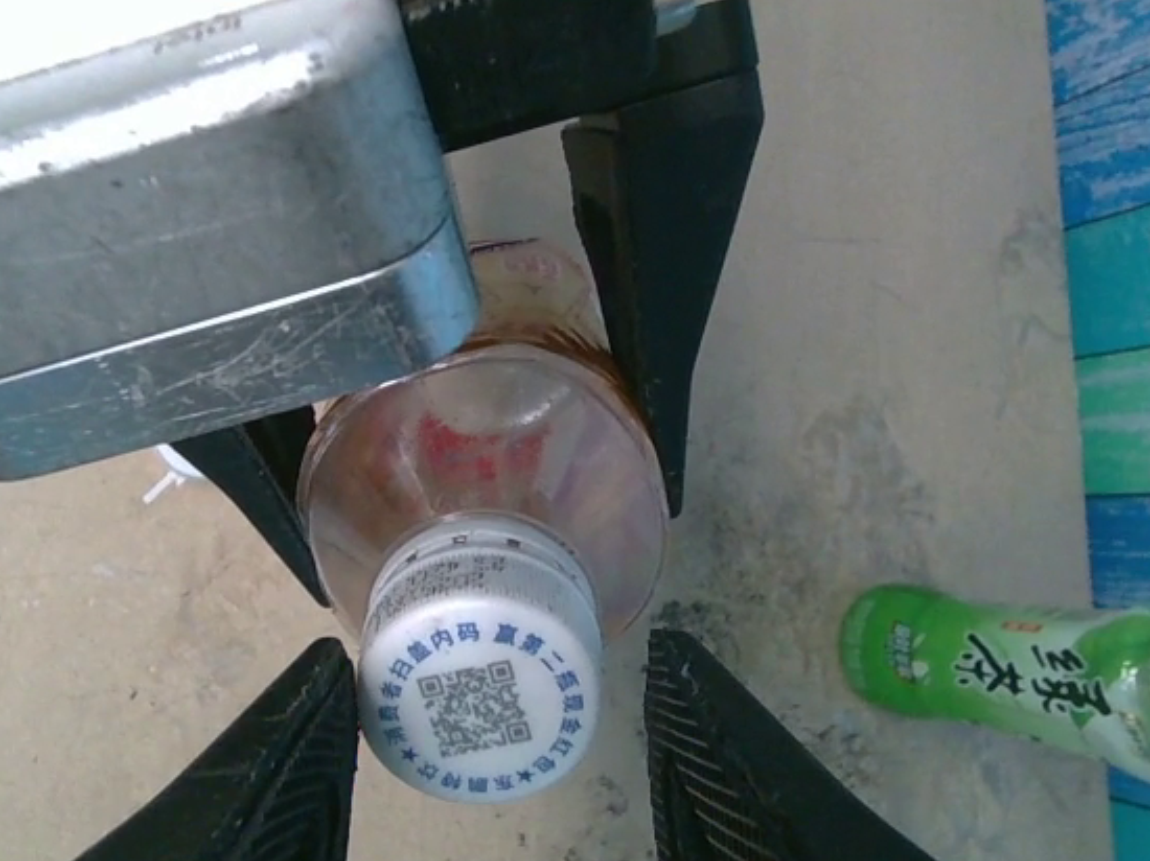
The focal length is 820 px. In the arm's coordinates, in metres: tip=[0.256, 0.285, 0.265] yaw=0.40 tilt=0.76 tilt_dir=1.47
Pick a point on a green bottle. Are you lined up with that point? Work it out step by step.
Green bottle: at (994, 682)
Going straight down, the gripper lands at: (504, 677)
Error right in the picture ~ 0.308 m
Error up in the picture ~ -0.048 m
Picture right, in the arm's axes = (cos(yaw), sin(yaw)) = (cos(0.40), sin(0.40)) = (0.921, 0.389)
Picture up, in the arm's axes = (-sin(yaw), cos(yaw)) = (-0.389, 0.921)
Move = error right * picture right + error up * picture up = 0.308 * (0.921, 0.389) + (-0.048) * (-0.389, 0.921) = (0.302, 0.076) m
Target = tip + move = (0.256, 0.285) + (0.302, 0.076) = (0.558, 0.361) m
Distance to move = sqrt(0.302**2 + 0.076**2) = 0.311 m
Lined up (within 0.02 m)? 0.311 >= 0.02, so no
